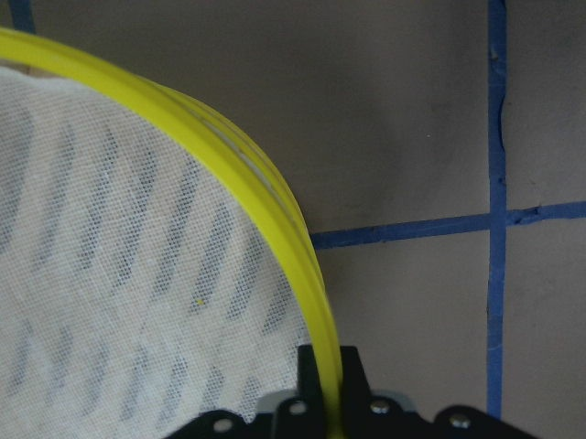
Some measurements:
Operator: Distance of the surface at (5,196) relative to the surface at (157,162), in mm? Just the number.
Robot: 51
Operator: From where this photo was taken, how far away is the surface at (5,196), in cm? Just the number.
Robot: 14
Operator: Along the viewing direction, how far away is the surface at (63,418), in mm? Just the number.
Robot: 156
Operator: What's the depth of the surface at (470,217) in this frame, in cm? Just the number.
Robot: 25
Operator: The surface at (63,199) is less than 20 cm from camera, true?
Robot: Yep
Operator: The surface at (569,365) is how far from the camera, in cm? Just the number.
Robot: 27
